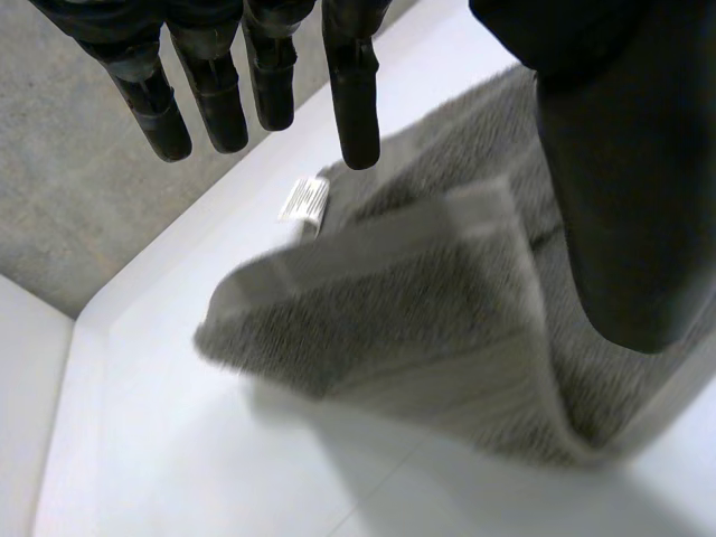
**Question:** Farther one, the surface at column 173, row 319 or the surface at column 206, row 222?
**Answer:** surface at column 206, row 222

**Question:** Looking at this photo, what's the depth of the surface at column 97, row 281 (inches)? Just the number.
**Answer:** 23.7

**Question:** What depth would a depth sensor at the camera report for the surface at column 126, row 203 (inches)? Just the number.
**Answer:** 23.1

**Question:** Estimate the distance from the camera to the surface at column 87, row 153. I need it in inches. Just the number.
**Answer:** 21.5

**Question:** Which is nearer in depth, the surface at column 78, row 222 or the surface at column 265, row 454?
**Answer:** surface at column 265, row 454

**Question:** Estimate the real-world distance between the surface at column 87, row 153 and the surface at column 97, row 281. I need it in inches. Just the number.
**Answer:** 6.8

